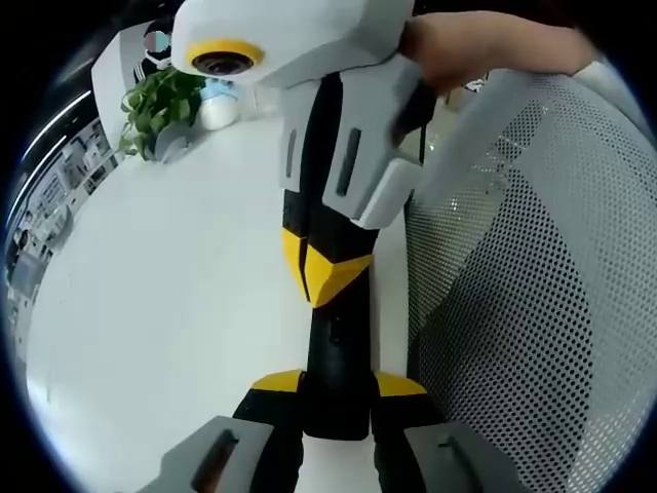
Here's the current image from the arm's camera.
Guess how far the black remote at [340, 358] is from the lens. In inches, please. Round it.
4 in

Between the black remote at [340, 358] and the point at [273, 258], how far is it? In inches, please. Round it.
4 in

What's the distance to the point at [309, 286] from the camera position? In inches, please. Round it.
5 in

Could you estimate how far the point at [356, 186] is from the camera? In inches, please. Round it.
3 in

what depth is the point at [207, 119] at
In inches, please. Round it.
17 in

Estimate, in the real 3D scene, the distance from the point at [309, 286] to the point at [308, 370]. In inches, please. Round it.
2 in

